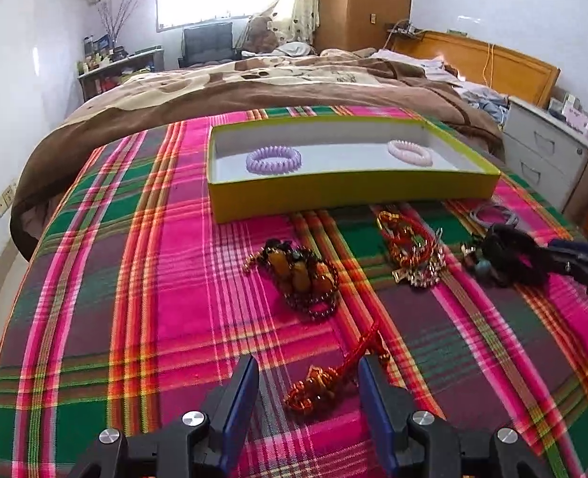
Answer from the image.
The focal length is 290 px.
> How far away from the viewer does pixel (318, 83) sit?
The distance from the camera to pixel (318, 83) comes out to 95.6 cm.
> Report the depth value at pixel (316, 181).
Relative to the camera, pixel (316, 181) sits at a depth of 21.0 cm.
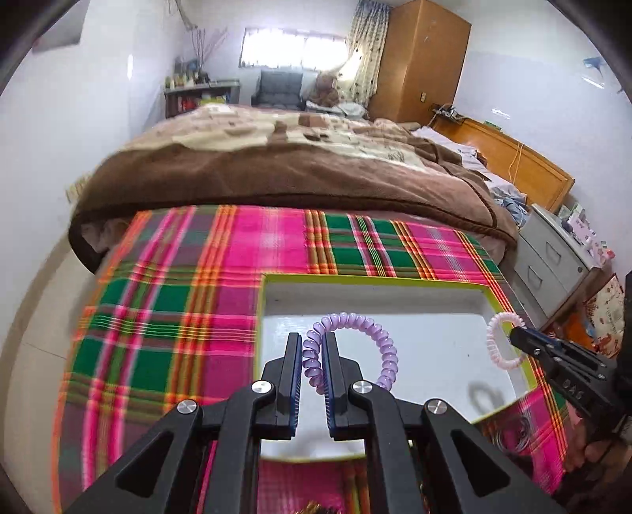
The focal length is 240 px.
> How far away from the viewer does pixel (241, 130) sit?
The distance from the camera to pixel (241, 130) comes out to 77.4 cm.
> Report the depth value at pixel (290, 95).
Relative to the camera, pixel (290, 95) sits at a depth of 205.8 cm.
